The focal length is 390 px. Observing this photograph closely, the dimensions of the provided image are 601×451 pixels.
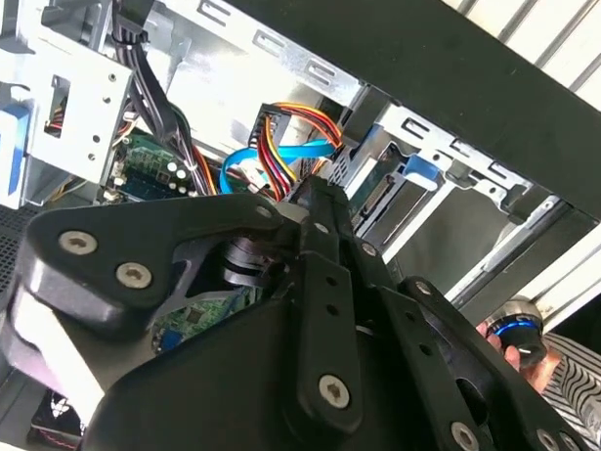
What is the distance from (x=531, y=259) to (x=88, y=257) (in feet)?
0.659

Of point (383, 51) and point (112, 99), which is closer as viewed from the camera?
point (383, 51)

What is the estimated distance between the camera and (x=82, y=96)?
162 millimetres

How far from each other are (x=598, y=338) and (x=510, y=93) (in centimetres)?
78.7

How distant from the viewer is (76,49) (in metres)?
0.151

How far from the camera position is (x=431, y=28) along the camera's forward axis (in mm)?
137

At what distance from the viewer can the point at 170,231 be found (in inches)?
3.40

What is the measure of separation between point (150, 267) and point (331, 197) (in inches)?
3.44

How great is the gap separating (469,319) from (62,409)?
354mm

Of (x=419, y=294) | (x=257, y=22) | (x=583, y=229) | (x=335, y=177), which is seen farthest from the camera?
(x=335, y=177)

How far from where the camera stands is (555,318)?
1.555 ft

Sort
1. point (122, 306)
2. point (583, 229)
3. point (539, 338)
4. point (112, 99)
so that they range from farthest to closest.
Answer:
point (539, 338) > point (583, 229) > point (112, 99) > point (122, 306)

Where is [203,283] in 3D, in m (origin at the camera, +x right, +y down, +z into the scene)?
(-0.026, 0.015, 0.103)

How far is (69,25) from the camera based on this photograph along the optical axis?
0.531ft

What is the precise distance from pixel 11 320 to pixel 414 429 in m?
0.078

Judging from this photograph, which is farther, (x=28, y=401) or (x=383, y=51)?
(x=28, y=401)

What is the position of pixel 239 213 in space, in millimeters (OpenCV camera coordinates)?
(-17, -3, 106)

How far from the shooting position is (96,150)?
17.5 cm

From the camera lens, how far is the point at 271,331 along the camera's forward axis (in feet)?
0.260

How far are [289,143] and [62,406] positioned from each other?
12.42 inches

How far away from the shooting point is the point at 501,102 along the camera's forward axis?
15.2 cm

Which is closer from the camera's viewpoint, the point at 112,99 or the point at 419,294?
the point at 419,294

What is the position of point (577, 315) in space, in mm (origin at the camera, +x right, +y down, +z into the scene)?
(541, 176, 759)
